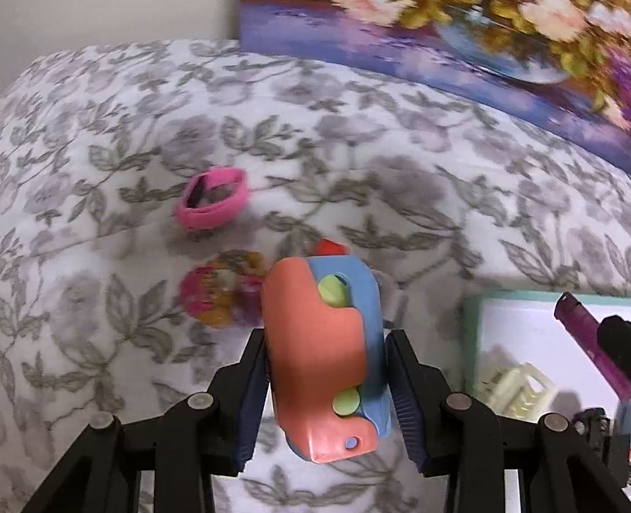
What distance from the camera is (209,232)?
252mm

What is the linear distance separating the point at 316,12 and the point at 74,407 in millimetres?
440

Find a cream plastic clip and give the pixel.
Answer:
[518,383]

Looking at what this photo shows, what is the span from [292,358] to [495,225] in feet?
0.782

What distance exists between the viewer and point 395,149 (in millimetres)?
292

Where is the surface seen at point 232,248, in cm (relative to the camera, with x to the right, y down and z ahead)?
(-6.3, -0.6, 24.7)

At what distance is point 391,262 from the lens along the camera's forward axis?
24.5cm

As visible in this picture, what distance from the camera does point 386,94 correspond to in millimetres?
328

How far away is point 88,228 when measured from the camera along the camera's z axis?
25.0 centimetres

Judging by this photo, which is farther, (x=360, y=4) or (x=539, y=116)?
(x=539, y=116)

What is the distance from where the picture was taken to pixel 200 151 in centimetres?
28.7

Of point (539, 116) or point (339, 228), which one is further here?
point (539, 116)

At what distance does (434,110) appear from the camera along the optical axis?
1.053ft

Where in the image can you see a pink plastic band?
(212, 197)

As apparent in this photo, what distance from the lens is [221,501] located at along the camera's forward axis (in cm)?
17.0

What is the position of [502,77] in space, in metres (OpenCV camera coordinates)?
(0.211, -0.204, 0.298)

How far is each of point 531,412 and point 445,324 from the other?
9.1cm

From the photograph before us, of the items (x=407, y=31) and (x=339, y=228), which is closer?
(x=339, y=228)

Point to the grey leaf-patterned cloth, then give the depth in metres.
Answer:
[53,215], 0.254 metres

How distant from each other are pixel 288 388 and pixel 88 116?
40.0 centimetres
